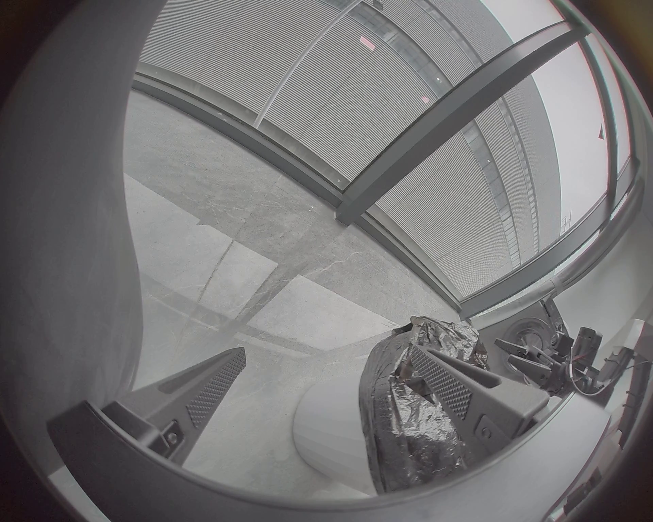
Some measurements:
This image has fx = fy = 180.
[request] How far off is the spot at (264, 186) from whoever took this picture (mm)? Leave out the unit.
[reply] 498
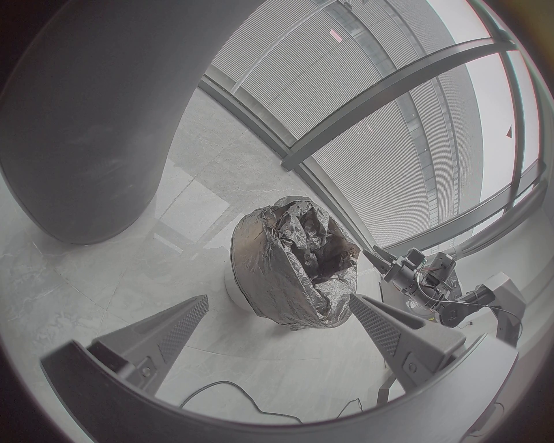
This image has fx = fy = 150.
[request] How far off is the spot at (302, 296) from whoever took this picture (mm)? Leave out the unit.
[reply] 166
